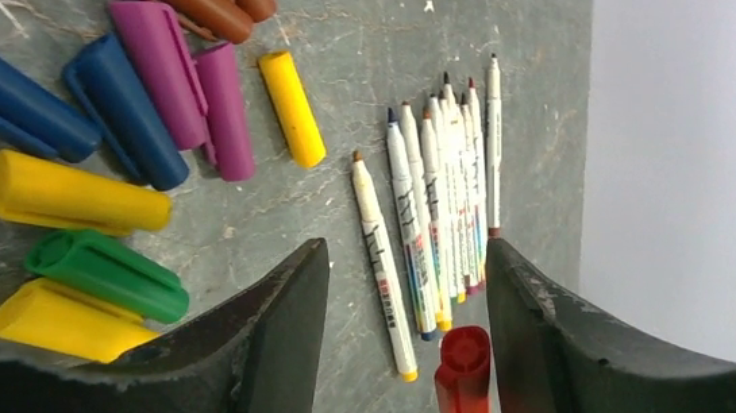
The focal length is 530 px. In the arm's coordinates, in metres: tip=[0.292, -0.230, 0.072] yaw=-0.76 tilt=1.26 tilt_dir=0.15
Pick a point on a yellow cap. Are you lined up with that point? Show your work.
Yellow cap: pixel (280, 76)
Going straight down, the gripper lands at: (241, 234)
Offset right in the picture ≈ 0.008 m
Offset up in the picture ≈ 0.054 m
Picture right, in the arm's axes = (cos(yaw), sin(yaw)) = (cos(-0.76), sin(-0.76)) = (0.725, -0.689)
Picture up, in the arm's axes = (-sin(yaw), cos(yaw)) = (0.689, 0.725)
Move = offset right × picture right + offset up × picture up = 0.008 × (0.725, -0.689) + 0.054 × (0.689, 0.725) = (0.043, 0.034) m
New position = tip + move = (0.292, -0.230) + (0.043, 0.034) = (0.335, -0.196) m
Length of the move = √(0.043² + 0.034²) = 0.055 m
Lined up (within 0.02 m)? 0.055 ≥ 0.02, so no
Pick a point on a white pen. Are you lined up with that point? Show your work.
White pen: pixel (376, 238)
Going straight down, the gripper lands at: (241, 234)
Offset right in the picture ≈ 0.075 m
Offset up in the picture ≈ -0.010 m
Picture right, in the arm's axes = (cos(yaw), sin(yaw)) = (cos(-0.76), sin(-0.76)) = (0.725, -0.689)
Picture up, in the arm's axes = (-sin(yaw), cos(yaw)) = (0.689, 0.725)
Move = offset right × picture right + offset up × picture up = 0.075 × (0.725, -0.689) + (-0.010) × (0.689, 0.725) = (0.047, -0.059) m
New position = tip + move = (0.292, -0.230) + (0.047, -0.059) = (0.339, -0.289) m
Length of the move = √(0.047² + (-0.059)²) = 0.075 m
Lined up (within 0.02 m)? 0.075 ≥ 0.02, so no
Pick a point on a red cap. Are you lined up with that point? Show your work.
Red cap: pixel (463, 370)
Going straight down, the gripper lands at: (241, 234)
Offset right in the picture ≈ -0.025 m, after correcting for the viewing angle (in raw pixels, the point is right of the landing spot)
Offset up in the picture ≈ -0.022 m
Picture right, in the arm's axes = (cos(yaw), sin(yaw)) = (cos(-0.76), sin(-0.76)) = (0.725, -0.689)
Picture up, in the arm's axes = (-sin(yaw), cos(yaw)) = (0.689, 0.725)
Move = offset right × picture right + offset up × picture up = -0.025 × (0.725, -0.689) + (-0.022) × (0.689, 0.725) = (-0.033, 0.001) m
New position = tip + move = (0.292, -0.230) + (-0.033, 0.001) = (0.259, -0.229) m
Length of the move = √((-0.033)² + 0.001²) = 0.033 m
Lined up (within 0.02 m)? 0.033 ≥ 0.02, so no
